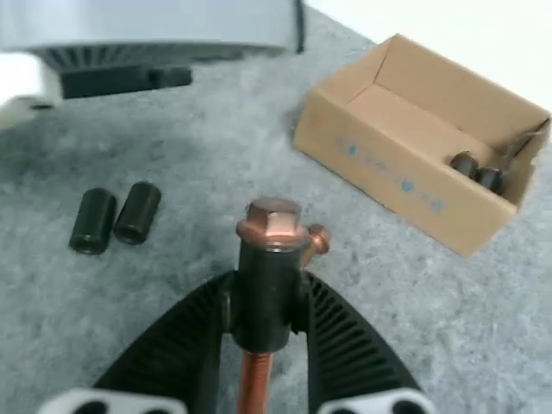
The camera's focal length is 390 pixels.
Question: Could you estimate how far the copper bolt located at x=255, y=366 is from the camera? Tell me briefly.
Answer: The depth of the copper bolt located at x=255, y=366 is 12.0 centimeters.

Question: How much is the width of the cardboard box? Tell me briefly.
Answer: In reality, the cardboard box is 15.2 centimeters wide.

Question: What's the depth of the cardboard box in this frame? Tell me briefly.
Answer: The camera sees the cardboard box at a depth of 24.8 centimeters.

